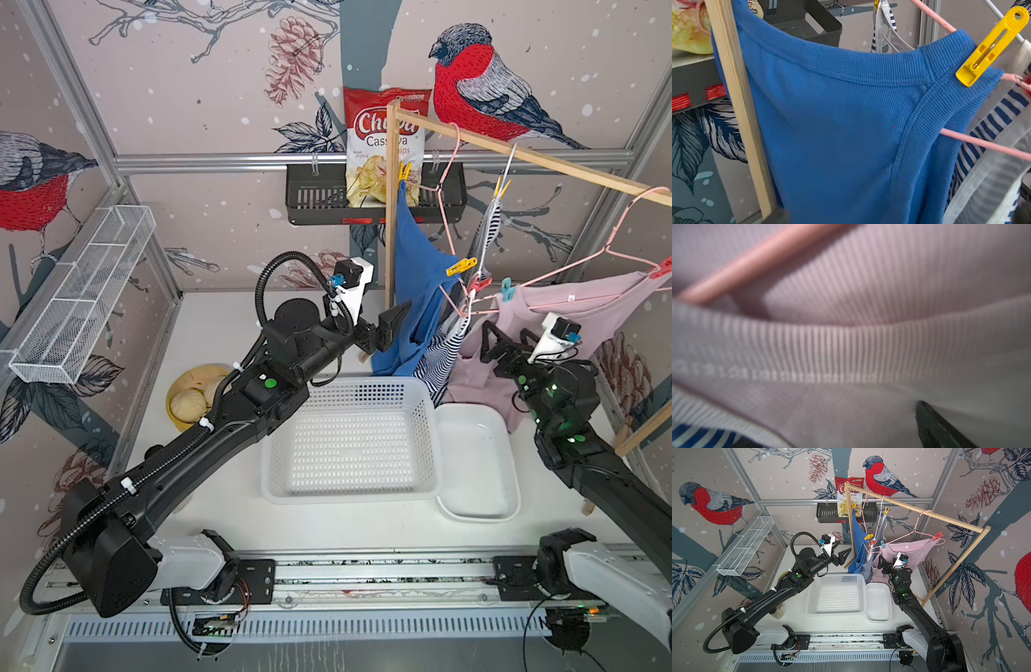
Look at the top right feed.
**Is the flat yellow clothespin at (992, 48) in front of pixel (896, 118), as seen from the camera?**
yes

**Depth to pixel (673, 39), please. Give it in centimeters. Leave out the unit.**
34.6

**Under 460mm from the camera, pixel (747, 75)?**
yes

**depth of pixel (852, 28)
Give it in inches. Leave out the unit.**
25.9

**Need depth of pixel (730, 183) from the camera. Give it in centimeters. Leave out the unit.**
62.1

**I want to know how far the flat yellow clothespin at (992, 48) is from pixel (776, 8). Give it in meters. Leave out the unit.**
0.381

